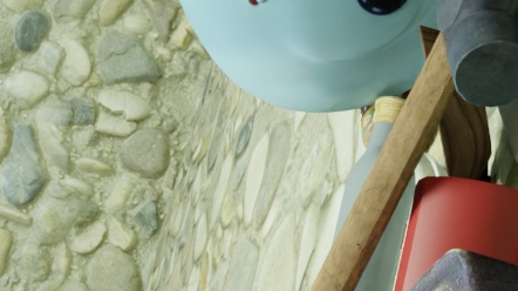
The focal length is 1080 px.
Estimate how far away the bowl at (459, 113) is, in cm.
71.3
